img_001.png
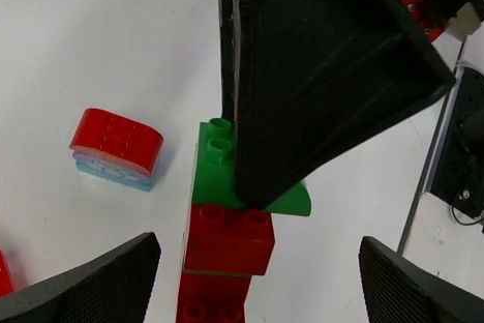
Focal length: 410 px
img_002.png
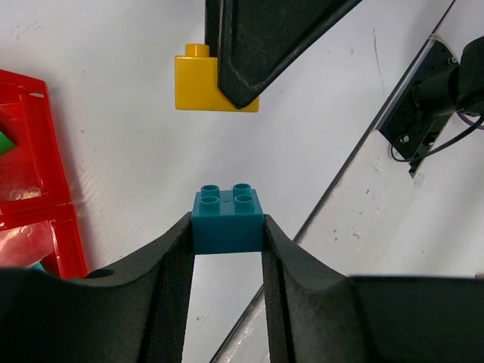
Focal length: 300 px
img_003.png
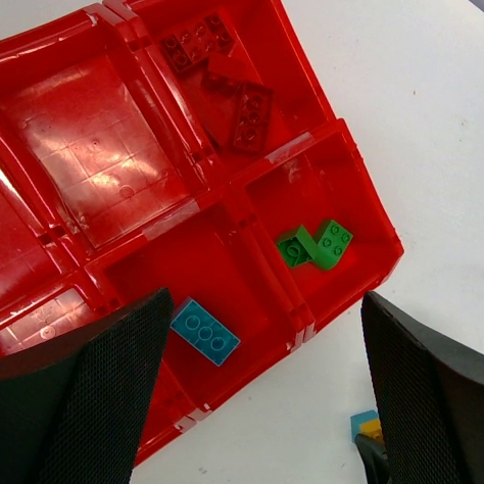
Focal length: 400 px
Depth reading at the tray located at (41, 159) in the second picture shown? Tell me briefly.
11 in from the camera.
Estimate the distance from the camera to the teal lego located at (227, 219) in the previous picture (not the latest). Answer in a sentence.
That's 5 in.
